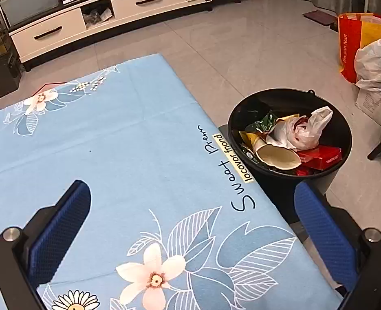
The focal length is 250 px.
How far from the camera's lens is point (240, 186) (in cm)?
35.8

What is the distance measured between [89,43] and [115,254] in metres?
1.90

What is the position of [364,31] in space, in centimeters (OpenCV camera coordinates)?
(85.8, -55.9, 88.7)

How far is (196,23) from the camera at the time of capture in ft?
5.76

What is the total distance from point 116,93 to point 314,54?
1.30 m

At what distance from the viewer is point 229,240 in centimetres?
31.0

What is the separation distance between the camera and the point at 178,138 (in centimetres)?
43.1

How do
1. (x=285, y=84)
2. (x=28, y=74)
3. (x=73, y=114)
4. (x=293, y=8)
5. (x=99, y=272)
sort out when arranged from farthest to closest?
(x=293, y=8)
(x=28, y=74)
(x=285, y=84)
(x=73, y=114)
(x=99, y=272)

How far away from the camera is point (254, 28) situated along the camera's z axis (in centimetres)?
160.3

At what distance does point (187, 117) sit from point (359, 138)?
0.81 m

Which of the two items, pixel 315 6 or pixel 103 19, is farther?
pixel 315 6

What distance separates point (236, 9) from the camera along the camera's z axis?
189.9 cm

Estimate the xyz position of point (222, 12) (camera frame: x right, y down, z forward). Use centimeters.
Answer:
(27.3, -118.8, 186.1)

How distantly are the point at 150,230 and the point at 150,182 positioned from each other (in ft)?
0.27

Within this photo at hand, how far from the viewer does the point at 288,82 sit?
1.16 meters

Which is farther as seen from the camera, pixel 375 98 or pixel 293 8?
pixel 293 8

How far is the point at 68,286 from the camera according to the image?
11.07 inches
